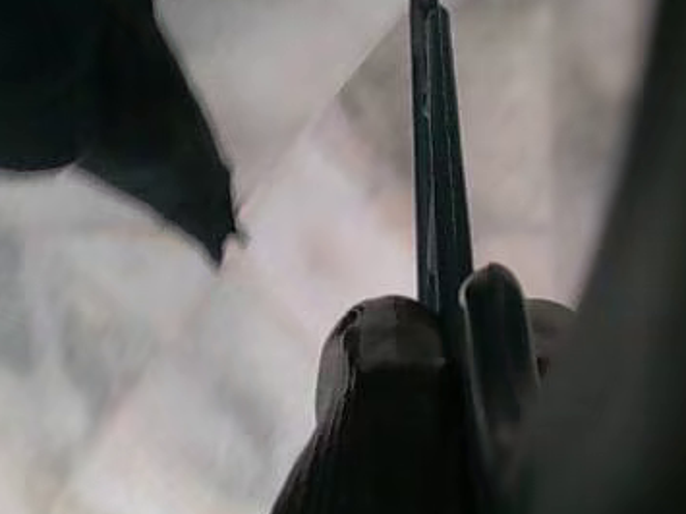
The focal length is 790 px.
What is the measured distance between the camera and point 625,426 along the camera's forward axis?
7.5cm

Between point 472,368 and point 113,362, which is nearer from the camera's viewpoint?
point 472,368

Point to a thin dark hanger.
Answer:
(431, 107)

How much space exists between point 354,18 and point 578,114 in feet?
0.69

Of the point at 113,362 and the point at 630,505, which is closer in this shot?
the point at 630,505

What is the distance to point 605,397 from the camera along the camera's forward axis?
0.259 ft

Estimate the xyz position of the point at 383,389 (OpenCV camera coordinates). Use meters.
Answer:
(0.004, 0.014, 0.081)

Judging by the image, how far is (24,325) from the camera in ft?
2.34

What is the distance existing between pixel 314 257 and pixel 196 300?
0.11 metres

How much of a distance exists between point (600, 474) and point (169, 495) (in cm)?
65.7

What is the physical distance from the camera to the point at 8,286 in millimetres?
719

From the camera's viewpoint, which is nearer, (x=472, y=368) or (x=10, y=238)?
(x=472, y=368)

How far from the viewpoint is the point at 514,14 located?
66.4 centimetres

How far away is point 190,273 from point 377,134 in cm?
20.0

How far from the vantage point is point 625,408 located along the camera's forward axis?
77 mm

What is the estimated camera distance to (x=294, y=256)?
675mm

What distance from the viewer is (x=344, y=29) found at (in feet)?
2.25

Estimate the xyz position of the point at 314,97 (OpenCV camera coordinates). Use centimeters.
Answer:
(-2.4, -13.6, 68.3)
